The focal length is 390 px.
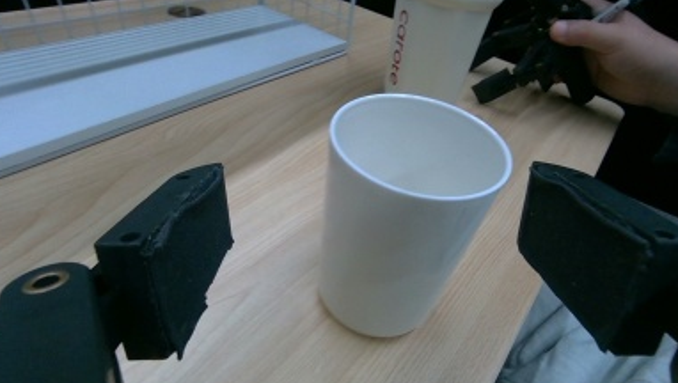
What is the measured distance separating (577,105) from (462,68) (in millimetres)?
211

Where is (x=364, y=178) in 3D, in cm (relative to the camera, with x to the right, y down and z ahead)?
(0.9, -0.4, 13.1)

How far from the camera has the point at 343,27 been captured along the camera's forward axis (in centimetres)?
54.5

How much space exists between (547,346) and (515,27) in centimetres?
34.4

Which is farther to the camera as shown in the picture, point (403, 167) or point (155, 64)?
point (155, 64)

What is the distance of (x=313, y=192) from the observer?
277mm

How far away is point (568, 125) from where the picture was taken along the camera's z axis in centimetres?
40.9

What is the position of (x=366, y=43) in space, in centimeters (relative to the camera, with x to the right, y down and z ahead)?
(3.7, -19.7, 51.4)

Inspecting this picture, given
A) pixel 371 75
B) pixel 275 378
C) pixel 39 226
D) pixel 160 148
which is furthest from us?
pixel 371 75

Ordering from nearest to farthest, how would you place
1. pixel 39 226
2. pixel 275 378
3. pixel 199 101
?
pixel 275 378 → pixel 39 226 → pixel 199 101

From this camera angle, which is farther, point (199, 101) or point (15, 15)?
point (15, 15)

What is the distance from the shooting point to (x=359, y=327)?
7.54 inches

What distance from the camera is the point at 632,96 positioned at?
37.6cm

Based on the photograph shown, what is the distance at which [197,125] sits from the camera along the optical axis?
0.322 meters

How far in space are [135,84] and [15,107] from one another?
0.083 m

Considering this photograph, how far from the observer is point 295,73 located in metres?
0.417

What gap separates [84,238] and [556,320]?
1.063 ft

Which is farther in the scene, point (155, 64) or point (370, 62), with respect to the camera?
point (370, 62)

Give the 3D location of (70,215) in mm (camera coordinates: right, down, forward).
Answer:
(-162, 15, 235)

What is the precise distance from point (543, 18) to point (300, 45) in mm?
256

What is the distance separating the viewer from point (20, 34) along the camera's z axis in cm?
41.0

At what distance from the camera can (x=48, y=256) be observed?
0.693 ft

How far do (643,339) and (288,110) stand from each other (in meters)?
0.323
